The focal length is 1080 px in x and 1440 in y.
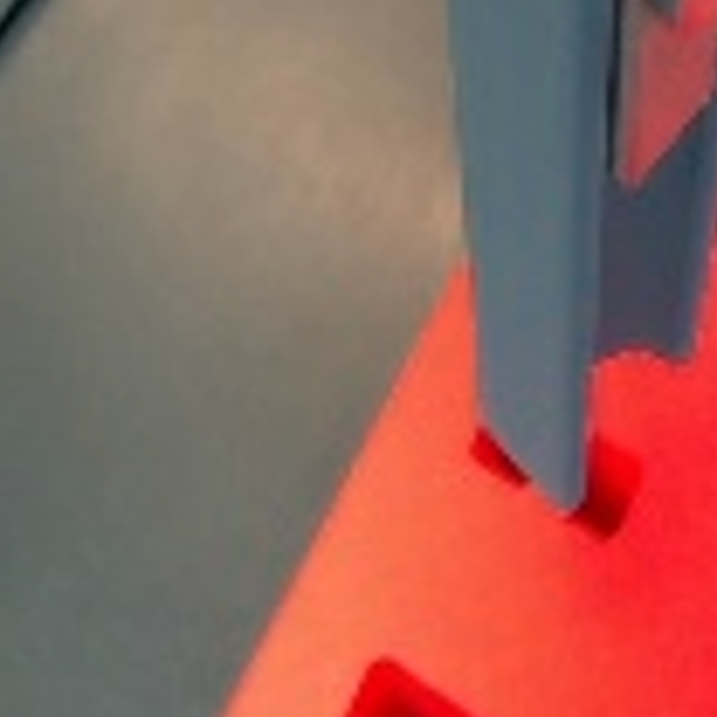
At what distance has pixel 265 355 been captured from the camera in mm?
370

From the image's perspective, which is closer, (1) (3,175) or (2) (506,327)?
(2) (506,327)

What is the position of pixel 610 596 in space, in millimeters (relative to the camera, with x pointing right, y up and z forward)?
(63, -44, 264)

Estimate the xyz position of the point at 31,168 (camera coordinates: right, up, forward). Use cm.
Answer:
(-12.0, 5.4, 42.0)

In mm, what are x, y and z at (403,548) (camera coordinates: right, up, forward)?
(12, -36, 280)

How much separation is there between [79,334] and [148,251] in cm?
3.2

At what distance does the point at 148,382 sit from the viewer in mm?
375

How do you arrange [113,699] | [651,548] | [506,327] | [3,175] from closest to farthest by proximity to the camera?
[506,327] < [651,548] < [113,699] < [3,175]

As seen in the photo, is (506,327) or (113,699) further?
(113,699)

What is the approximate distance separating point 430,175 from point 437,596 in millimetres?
147

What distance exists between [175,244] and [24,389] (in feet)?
0.20

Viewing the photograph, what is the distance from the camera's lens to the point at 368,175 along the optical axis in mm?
391

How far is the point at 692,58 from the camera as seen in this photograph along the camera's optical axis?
13.2cm

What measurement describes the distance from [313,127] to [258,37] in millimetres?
43

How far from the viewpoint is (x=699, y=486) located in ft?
0.89

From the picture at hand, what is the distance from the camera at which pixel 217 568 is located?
344 millimetres

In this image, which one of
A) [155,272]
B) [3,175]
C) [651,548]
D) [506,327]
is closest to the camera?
[506,327]

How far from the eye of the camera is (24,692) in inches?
13.41

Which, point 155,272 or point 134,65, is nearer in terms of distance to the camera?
point 155,272

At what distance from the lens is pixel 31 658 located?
34.4 centimetres

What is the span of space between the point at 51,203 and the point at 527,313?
0.29m

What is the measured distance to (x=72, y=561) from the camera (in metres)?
0.35

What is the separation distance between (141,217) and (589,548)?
0.669 feet
